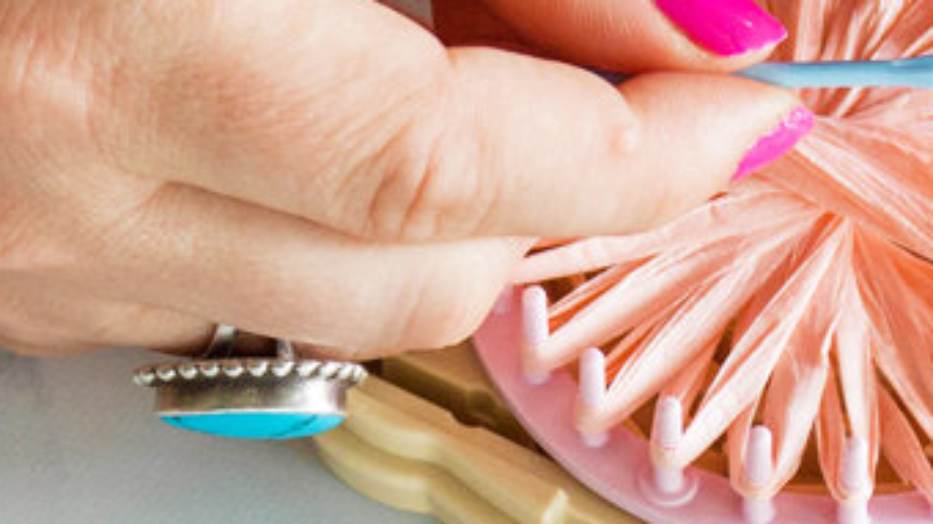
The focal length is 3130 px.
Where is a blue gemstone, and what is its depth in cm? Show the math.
Pixel: (256, 423)
Endpoints: (160, 421), (338, 423)
Size in pixels = √((338 - 160)² + (423 - 421)²) = 178 px
Physical size ≈ 1.8 cm
Depth = focal length · physical size / size in pixels = 3130 · 1.8 / 178 = 31.7 cm
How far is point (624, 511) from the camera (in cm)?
32.8
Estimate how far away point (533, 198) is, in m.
0.300
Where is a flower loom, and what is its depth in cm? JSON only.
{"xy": [860, 286], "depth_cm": 33.6}
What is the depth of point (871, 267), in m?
0.337
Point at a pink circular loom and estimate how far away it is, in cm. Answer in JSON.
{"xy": [843, 486], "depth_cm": 31.7}
